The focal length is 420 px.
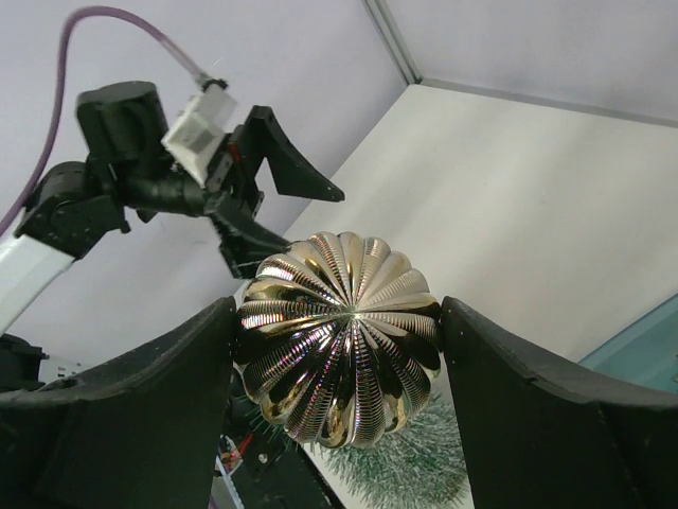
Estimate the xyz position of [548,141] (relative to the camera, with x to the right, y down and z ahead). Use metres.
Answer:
(0.340, -0.192, 0.684)

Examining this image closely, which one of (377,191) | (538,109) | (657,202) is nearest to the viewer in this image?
(657,202)

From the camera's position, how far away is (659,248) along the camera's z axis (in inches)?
20.47

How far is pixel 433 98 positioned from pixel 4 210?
818 mm

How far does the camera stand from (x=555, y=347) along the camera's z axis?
1.735 ft

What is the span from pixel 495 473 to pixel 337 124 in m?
0.914

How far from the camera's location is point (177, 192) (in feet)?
1.272

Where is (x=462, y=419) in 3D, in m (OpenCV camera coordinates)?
(0.035, 0.047, 0.120)

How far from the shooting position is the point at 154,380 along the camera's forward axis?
3.12 inches

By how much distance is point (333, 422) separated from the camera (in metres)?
0.126

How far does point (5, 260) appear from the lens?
0.376m

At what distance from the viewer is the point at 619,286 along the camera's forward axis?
52.3 centimetres

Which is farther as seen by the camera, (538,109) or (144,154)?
(538,109)

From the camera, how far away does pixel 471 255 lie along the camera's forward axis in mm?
658

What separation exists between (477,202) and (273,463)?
54.2 cm

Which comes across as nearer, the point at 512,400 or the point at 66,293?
the point at 512,400

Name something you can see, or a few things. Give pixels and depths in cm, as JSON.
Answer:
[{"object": "ribbed gold ball ornament", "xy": [339, 337], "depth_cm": 12.5}]

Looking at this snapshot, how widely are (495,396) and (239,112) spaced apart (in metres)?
0.807
